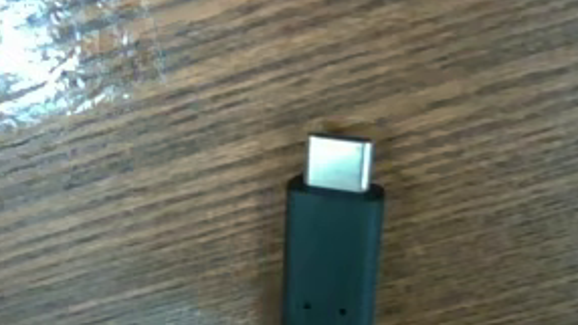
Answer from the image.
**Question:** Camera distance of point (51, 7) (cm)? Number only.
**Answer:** 8.1

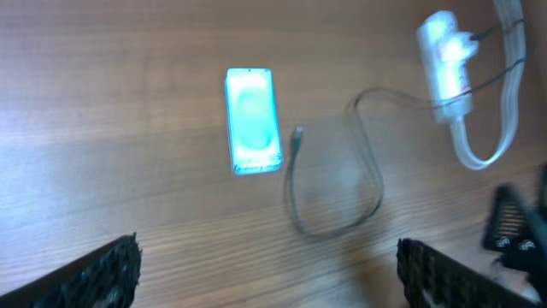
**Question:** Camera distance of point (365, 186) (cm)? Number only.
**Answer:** 46.6

